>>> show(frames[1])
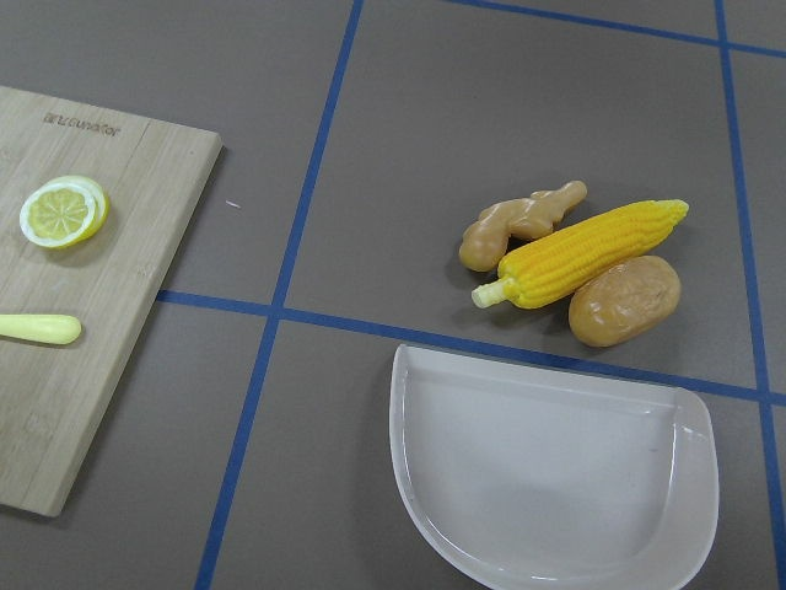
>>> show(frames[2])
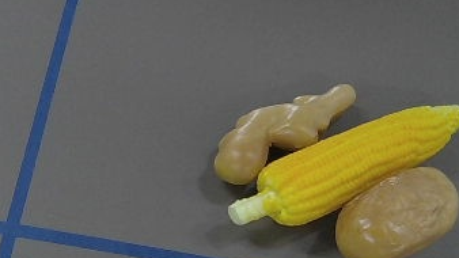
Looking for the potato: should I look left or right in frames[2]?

Right.

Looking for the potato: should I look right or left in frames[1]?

Right.

